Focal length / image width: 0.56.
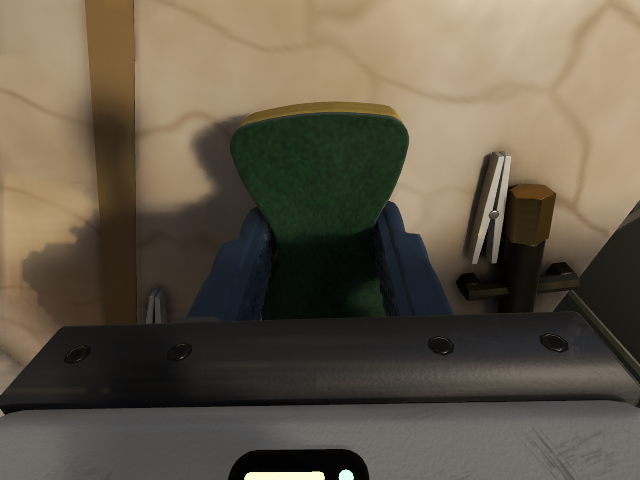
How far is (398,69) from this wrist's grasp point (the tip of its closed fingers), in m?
0.095

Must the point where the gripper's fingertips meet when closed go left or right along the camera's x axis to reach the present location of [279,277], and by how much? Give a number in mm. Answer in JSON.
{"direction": "left", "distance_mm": 18}

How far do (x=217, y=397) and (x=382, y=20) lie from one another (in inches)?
7.29

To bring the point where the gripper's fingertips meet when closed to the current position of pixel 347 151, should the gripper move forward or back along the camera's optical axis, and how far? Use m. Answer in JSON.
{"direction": "back", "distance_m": 0.035}

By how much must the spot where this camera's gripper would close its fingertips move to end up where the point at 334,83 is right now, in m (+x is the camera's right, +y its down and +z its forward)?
(0.006, -0.076, 0.032)

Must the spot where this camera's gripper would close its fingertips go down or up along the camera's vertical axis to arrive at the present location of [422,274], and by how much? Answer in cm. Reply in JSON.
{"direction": "down", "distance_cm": 1.8}

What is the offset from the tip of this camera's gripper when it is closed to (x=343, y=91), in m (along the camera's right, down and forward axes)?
(0.011, -0.073, 0.034)

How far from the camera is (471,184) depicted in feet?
0.730

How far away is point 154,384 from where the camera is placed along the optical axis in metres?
0.066

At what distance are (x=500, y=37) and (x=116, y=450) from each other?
0.721ft

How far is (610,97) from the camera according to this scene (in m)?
0.195

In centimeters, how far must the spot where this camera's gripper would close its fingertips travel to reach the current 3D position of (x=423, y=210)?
9.4

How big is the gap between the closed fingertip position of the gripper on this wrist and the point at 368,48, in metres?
0.096

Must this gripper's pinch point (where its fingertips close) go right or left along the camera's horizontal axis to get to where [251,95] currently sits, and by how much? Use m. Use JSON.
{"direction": "left", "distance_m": 0.039}

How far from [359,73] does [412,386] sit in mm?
172

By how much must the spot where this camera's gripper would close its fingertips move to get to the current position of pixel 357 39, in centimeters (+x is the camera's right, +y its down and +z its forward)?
(1.8, -9.4, 2.1)

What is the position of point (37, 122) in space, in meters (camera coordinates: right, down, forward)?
(-0.165, -0.069, 0.214)

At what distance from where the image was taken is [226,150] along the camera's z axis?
0.707 ft

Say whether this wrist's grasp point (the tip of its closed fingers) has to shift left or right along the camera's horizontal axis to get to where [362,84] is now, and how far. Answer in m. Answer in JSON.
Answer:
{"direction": "right", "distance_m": 0.021}

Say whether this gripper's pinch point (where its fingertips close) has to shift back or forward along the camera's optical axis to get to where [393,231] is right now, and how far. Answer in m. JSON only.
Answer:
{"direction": "back", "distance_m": 0.031}
